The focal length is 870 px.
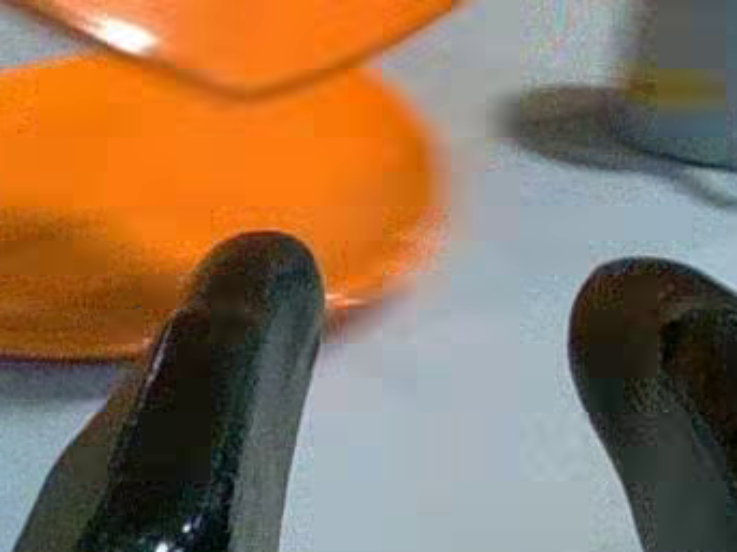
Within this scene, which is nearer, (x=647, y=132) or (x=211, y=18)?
(x=211, y=18)

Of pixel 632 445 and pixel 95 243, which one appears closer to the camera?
pixel 632 445

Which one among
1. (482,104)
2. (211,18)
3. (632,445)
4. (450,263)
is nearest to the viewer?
(632,445)

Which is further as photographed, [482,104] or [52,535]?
[482,104]

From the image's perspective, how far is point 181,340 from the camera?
0.242ft

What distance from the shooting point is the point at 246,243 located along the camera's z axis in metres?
0.094

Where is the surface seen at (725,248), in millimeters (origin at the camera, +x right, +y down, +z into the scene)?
(117, -9, 281)

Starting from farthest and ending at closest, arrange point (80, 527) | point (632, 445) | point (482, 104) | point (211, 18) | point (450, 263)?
1. point (482, 104)
2. point (450, 263)
3. point (211, 18)
4. point (632, 445)
5. point (80, 527)

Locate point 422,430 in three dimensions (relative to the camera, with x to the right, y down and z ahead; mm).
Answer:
(13, 37, 213)

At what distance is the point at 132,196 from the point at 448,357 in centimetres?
12.7

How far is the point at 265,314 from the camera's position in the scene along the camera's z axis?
0.079 m

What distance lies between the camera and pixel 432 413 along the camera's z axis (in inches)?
8.56

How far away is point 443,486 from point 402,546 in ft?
0.062

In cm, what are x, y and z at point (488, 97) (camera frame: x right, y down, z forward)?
(5.4, -7.9, 38.1)

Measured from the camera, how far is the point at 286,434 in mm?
88

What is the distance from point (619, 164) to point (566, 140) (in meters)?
0.026

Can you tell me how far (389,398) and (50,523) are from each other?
16.2 centimetres

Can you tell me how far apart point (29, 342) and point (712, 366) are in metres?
0.194

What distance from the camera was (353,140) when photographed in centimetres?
31.6

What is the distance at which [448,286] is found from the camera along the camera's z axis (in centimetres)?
26.2

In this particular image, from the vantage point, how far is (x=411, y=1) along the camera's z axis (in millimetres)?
184

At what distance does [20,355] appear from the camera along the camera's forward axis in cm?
22.6

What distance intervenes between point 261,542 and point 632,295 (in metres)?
0.042
